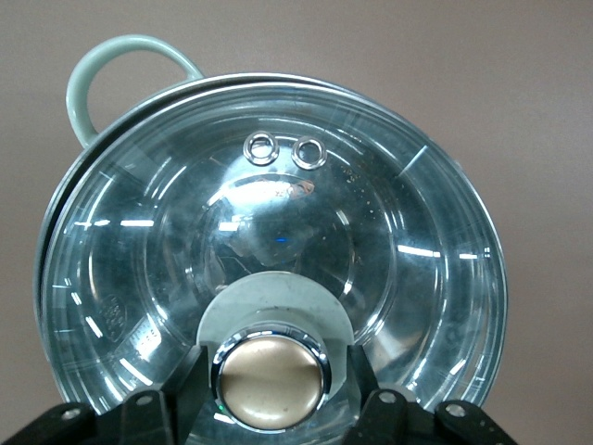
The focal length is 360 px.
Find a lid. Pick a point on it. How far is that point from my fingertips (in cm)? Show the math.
Where the fingertips would meet: at (276, 362), depth ≈ 16.4 cm
Lid: at (237, 176), depth ≈ 20.3 cm
Forward = object depth - fingertip depth = 20.3 - 16.4 = 3.9 cm
Right of the fingertips ≈ -2.4 cm
Down from the fingertips ≈ -9.0 cm
Straight-line distance = √(forward² + right² + down²) = √(3.9² + (-2.4)² + (-9.0)²) = 10.1 cm
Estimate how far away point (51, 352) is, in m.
0.189
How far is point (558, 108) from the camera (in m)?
0.318
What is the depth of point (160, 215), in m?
0.204
